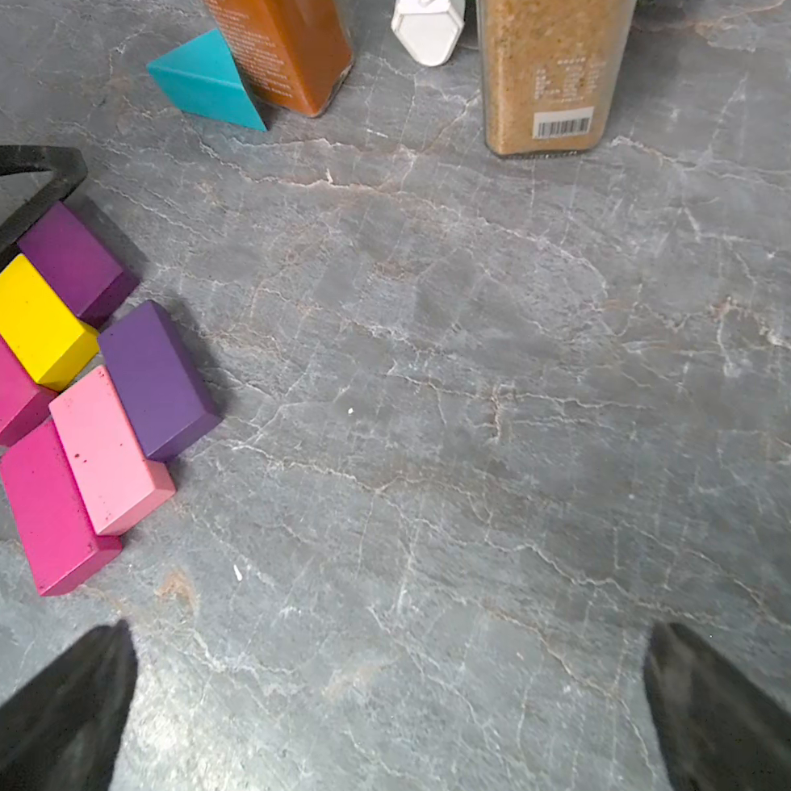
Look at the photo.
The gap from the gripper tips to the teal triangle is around 9.8 inches.
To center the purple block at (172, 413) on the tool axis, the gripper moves 3.5 inches to the left and 1.3 inches down.
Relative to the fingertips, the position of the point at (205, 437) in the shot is higher.
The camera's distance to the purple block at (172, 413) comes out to 8.6 inches.
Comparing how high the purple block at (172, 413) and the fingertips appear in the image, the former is higher.
